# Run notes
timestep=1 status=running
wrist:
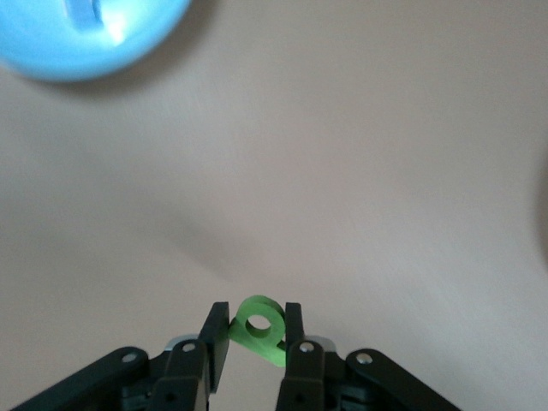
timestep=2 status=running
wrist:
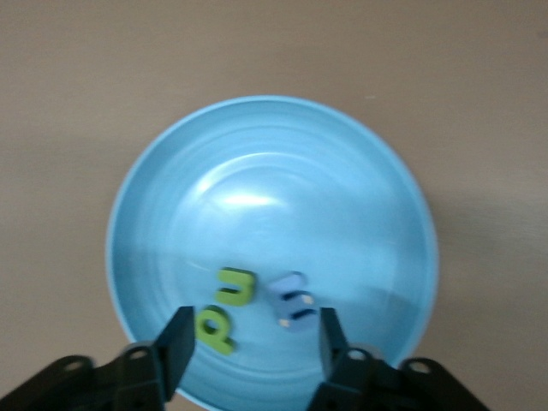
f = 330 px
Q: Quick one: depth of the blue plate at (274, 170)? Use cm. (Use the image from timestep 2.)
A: Approximately 21.3 centimeters.
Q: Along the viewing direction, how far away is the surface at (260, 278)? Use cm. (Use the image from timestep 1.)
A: Approximately 25.1 centimeters.
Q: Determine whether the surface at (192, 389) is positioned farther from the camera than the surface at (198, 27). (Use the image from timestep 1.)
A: No.
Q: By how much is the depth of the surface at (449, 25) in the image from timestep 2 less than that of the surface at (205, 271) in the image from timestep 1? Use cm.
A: 4.9 centimeters.
